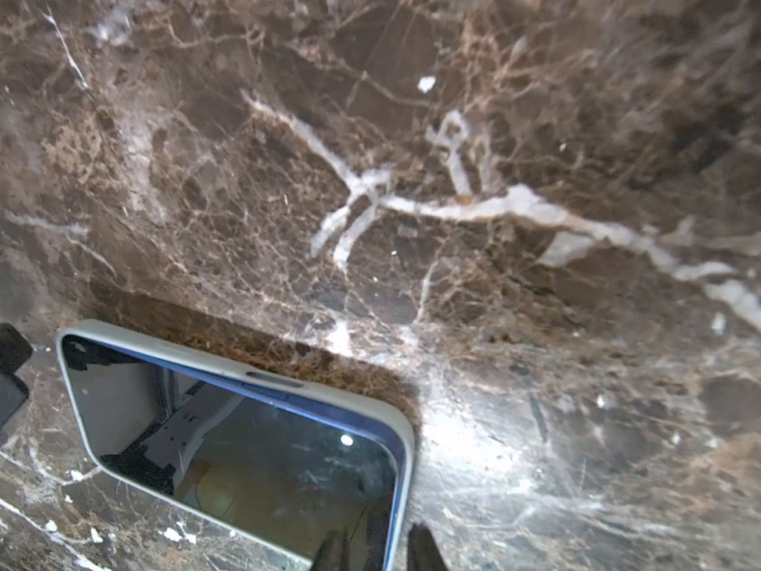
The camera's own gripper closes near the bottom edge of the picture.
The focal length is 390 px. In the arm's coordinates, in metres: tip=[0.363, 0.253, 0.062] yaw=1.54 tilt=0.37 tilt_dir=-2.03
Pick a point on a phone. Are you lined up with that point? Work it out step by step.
Phone: pixel (283, 457)
Spot straight below the gripper: (412, 455)
Gap right in the image ≈ -0.052 m
Gap up in the image ≈ -0.014 m
Image right, in the arm's axes = (cos(yaw), sin(yaw)) = (cos(1.54), sin(1.54)) = (0.031, 1.000)
Image up, in the arm's axes = (-sin(yaw), cos(yaw)) = (-1.000, 0.031)
Move = gap right * image right + gap up * image up = -0.052 * (0.031, 1.000) + (-0.014) * (-1.000, 0.031) = (0.012, -0.052) m
Target = tip + move = (0.363, 0.253) + (0.012, -0.052) = (0.375, 0.201) m
Length of the move = sqrt(0.012^2 + (-0.052)^2) = 0.053 m
Lined up (within 0.02 m)? 0.053 >= 0.02, so no
